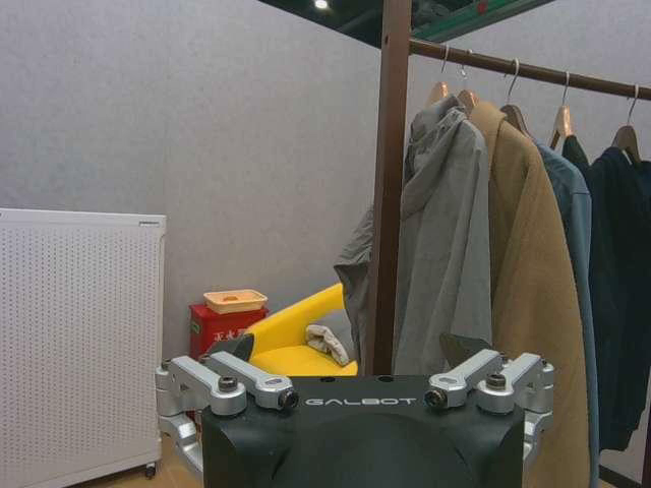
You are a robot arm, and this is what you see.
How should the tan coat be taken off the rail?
Lift its hanger's hook clear of the rail.

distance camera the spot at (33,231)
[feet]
4.3 ft.

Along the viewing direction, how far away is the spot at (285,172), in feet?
7.6 ft.

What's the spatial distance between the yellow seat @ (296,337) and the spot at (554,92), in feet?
5.7 ft.

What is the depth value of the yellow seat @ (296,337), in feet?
6.8 ft.

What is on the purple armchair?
The armchair is yellow; a crumpled cloth is on it.

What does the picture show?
A robot's black and silver gripper faces a rack of hanging clothes, with a yellow armchair, a red box and a white perforated panel near a grey wall.

